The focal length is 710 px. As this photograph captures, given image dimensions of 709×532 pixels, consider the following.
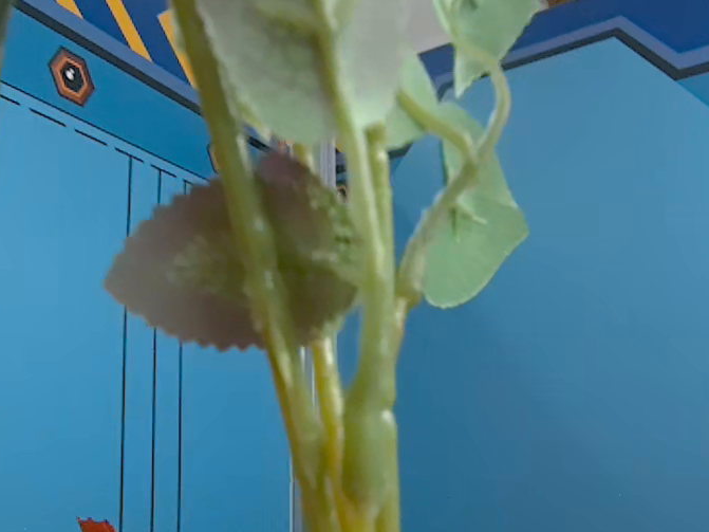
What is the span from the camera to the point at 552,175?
793 millimetres

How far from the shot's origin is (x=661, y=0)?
2.532ft

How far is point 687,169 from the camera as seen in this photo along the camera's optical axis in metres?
0.72

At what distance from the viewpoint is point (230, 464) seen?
771 mm

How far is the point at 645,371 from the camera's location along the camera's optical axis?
694 millimetres

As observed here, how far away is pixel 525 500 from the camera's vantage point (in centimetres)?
72.7

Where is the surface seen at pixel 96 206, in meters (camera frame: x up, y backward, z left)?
(0.045, -0.680, 0.238)

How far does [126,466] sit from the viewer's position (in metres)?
0.66

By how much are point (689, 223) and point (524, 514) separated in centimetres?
32.1

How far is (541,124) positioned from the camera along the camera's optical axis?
0.81 m

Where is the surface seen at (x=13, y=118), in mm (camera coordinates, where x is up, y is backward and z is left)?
(108, -624, 283)

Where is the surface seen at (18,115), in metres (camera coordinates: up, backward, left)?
(0.111, -0.627, 0.280)

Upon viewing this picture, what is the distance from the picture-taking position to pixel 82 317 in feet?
2.13
